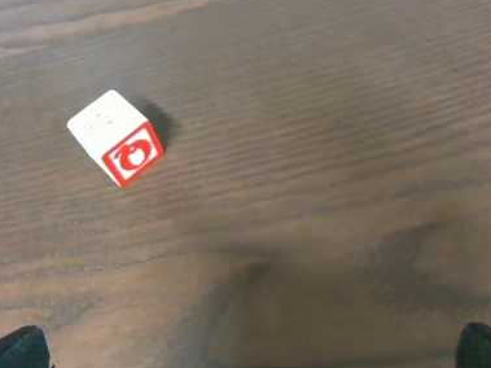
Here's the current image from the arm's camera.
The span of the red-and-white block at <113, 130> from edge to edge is 4.1 centimetres.
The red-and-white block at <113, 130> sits 19.9 centimetres from the camera.
